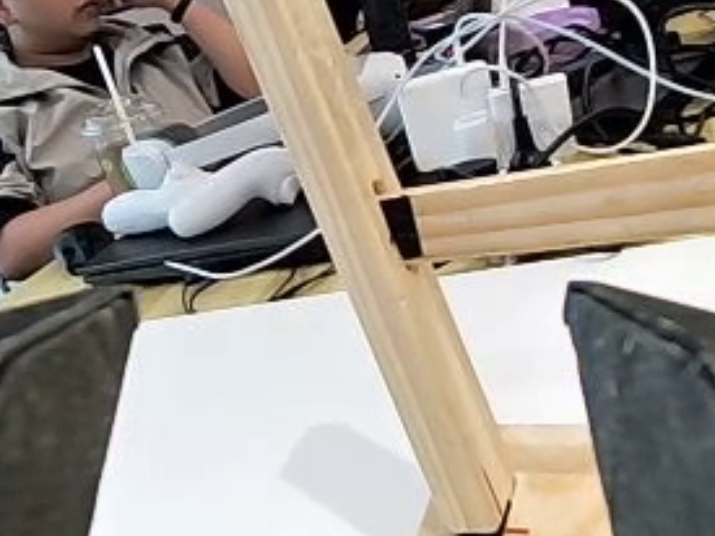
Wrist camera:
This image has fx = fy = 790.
Prompt: Measure how much further back the surface at x=81, y=264 is relative to the surface at x=383, y=485. Report lengths in centimeters. Digits only.
Response: 42

Prompt: Measure how much further back the surface at x=599, y=94 is relative to the surface at x=347, y=256. Report lengths in centimeters. Digits only.
Response: 42

Prompt: Measure how much further back the surface at x=159, y=513 is relative to the surface at x=625, y=430. Report lengths in centimeters. Digits only.
Response: 28

Prompt: Please report the distance between the lens and the surface at x=495, y=162. Report lengths in centimeters. Digits only.
Response: 60

Prompt: How far apart, point to point, are the surface at x=159, y=513 and the surface at x=495, y=162? Report lengths in centimeters. Digits only.
Response: 36

